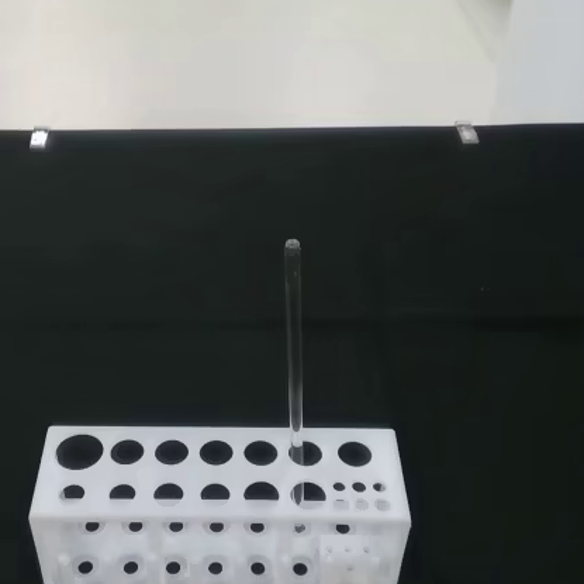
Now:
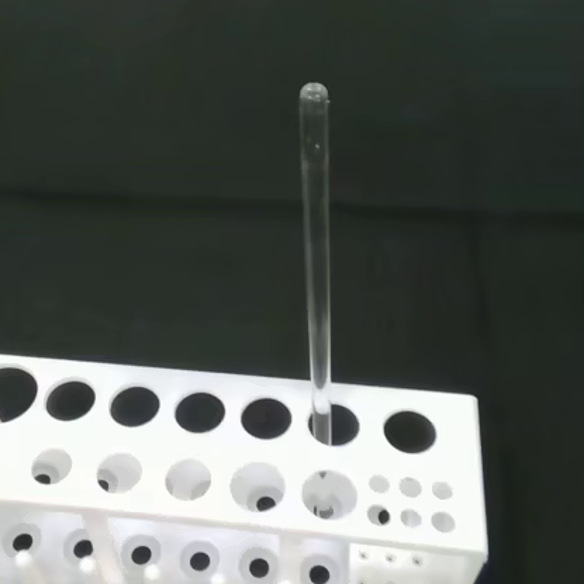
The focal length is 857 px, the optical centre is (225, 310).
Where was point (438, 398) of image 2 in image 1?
[370, 432]
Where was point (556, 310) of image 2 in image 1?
[442, 383]
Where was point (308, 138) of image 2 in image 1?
[290, 269]
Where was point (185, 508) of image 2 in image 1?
[216, 510]
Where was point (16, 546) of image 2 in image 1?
[81, 570]
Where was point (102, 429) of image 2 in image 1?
[152, 467]
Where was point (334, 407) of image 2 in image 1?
[304, 443]
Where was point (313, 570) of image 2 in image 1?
[295, 566]
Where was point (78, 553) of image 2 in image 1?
[127, 570]
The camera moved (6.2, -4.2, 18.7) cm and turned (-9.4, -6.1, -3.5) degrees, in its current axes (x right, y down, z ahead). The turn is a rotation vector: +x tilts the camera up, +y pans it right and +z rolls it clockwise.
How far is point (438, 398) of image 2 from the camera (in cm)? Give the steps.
In image 1: (370, 432)
Lens distortion: small
Corrected for the turn = (370, 432) rotated by (9.4, 6.1, 3.5) degrees = (460, 303)
Disparity in y = 303 - 398 = -95 px
Pixels from centre = 303 - 310 = -7 px
Depth = (focal length · move down - pixels from centre · move ahead) / disparity = (857 · (-4.2) - (-7) · 18.7) / (-95) = (-3599.4 - (-130.9)) / (-95) = -3468.5 / (-95) = 36.5 cm
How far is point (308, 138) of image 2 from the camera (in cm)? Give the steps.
In image 1: (290, 269)
Lens distortion: small
Corrected for the turn = (290, 269) rotated by (9.4, 6.1, 3.5) degrees = (392, 131)
Disparity in x = 392 - 308 = 84 px
Pixels from centre = 392 - 225 = 167 px
Depth = (focal length · move right - pixels from centre · move ahead) / disparity = (857 · 6.2 - 167 · 18.7) / 84 = (5313.4 - 3122.9) / 84 = 2190.5 / 84 = 26.1 cm
